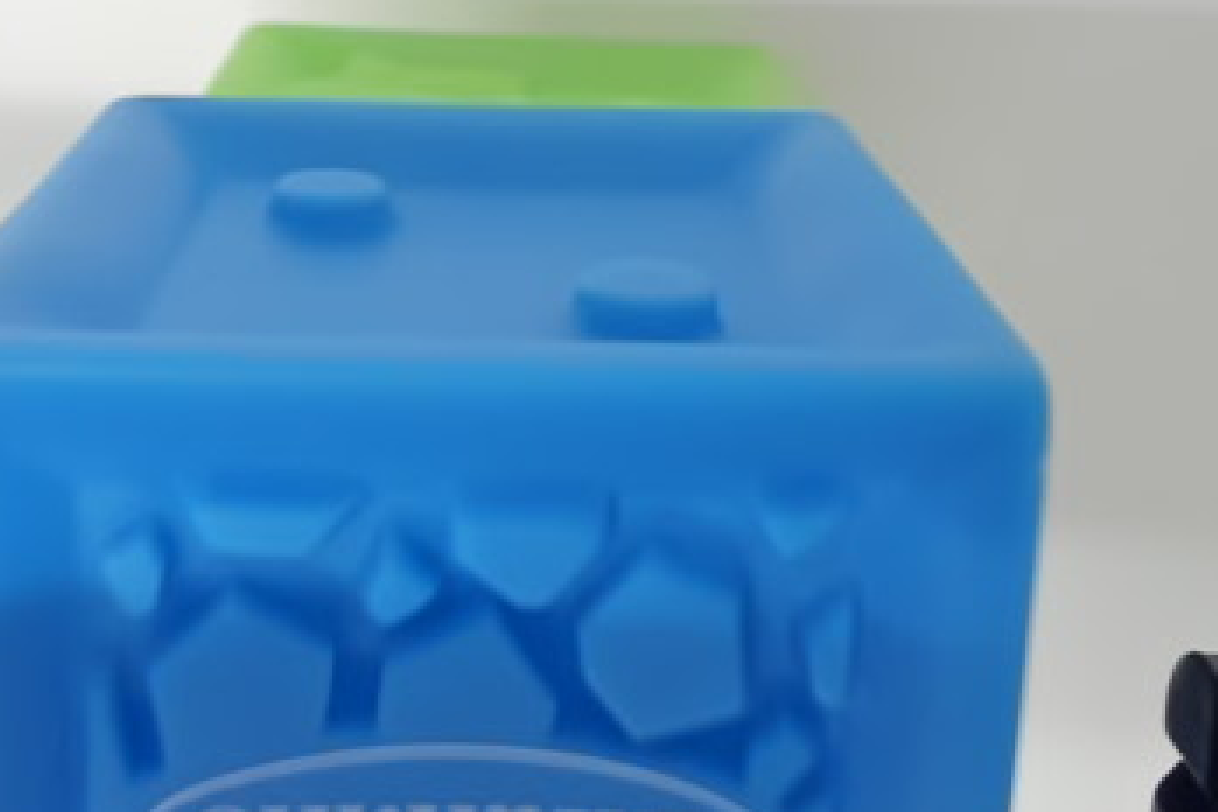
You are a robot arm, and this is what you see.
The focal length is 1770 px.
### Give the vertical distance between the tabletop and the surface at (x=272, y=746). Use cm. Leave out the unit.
10.4

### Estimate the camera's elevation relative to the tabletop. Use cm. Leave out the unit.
17.8

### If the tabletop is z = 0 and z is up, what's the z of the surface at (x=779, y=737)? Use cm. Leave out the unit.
10.3

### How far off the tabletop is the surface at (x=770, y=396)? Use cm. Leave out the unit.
10.4

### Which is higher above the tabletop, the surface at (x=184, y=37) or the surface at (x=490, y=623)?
surface at (x=490, y=623)

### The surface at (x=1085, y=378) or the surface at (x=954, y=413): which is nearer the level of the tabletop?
surface at (x=1085, y=378)

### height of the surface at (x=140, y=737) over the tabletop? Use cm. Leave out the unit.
10.4

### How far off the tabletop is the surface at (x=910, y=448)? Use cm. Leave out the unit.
10.4

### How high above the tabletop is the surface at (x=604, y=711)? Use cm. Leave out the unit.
10.3

